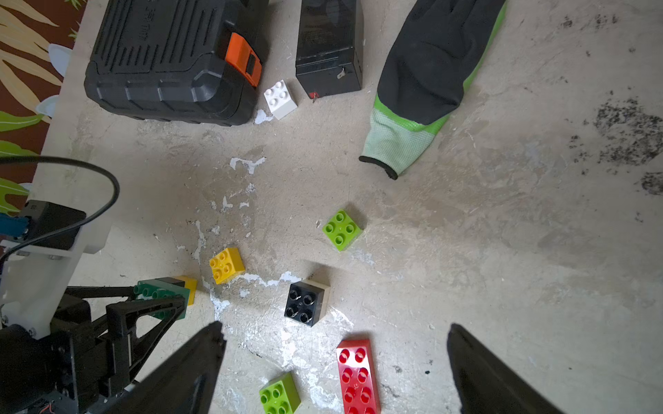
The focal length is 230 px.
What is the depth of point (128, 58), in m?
0.32
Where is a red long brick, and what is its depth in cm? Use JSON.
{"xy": [358, 376], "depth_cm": 22.2}
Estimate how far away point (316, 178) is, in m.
0.29
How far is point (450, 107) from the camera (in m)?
0.22
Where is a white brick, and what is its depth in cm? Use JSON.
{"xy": [280, 99], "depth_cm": 30.3}
